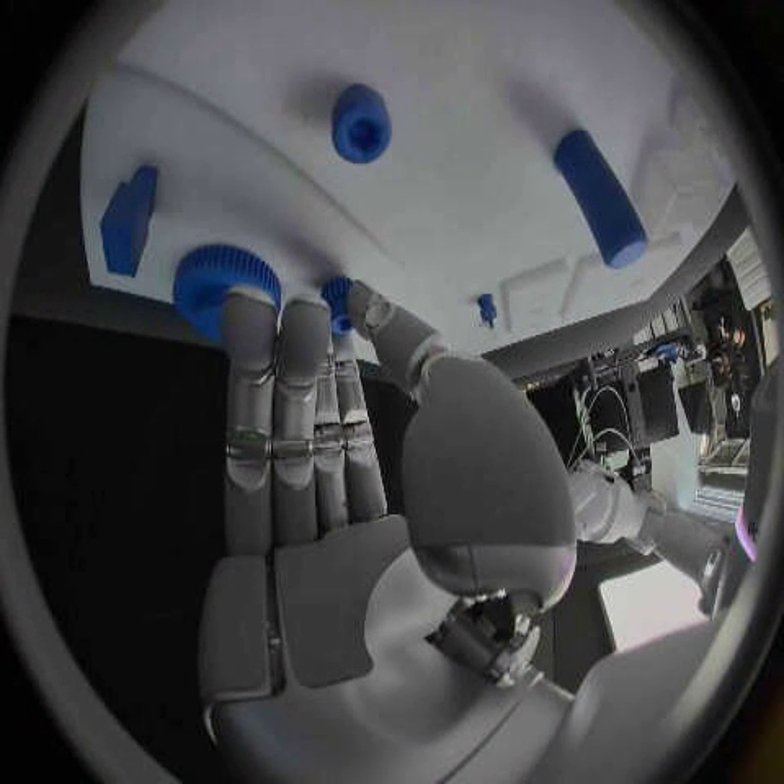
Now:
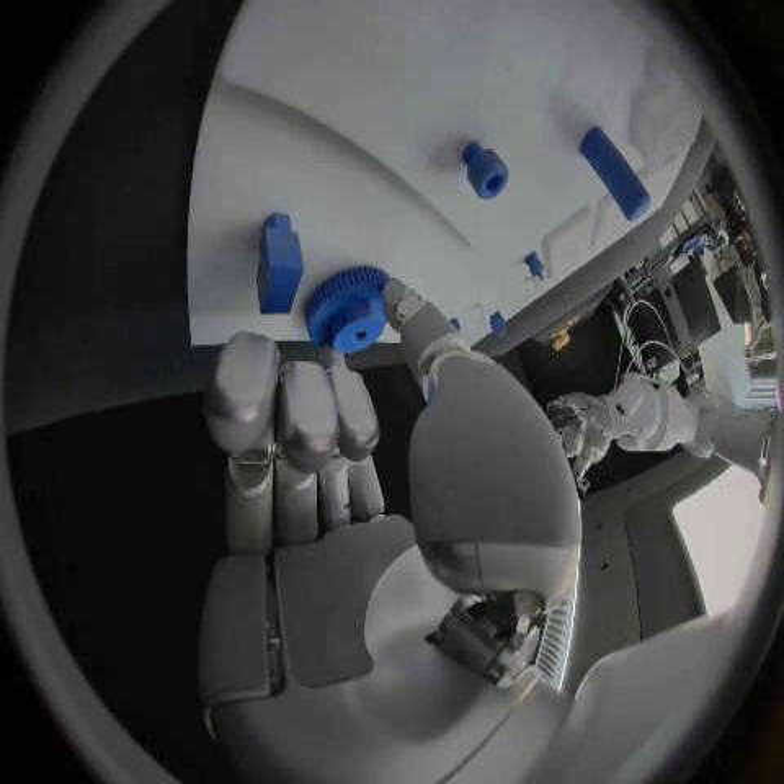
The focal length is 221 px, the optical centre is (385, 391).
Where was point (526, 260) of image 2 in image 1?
[479, 301]
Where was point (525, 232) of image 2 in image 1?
[477, 268]
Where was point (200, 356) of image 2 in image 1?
[104, 298]
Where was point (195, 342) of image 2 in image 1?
[92, 280]
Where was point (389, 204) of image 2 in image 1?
[272, 172]
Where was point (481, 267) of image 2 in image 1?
[416, 289]
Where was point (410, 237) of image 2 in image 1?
[308, 222]
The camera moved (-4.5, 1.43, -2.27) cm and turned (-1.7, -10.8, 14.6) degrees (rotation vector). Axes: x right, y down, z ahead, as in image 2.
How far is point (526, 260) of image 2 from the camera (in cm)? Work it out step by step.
Same point in image 1: (479, 301)
Lens distortion: too large to triangulate
Depth ≈ 16.4 cm
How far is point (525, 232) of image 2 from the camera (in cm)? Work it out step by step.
Same point in image 1: (477, 268)
Lens distortion: too large to triangulate
Depth ≈ 12.9 cm
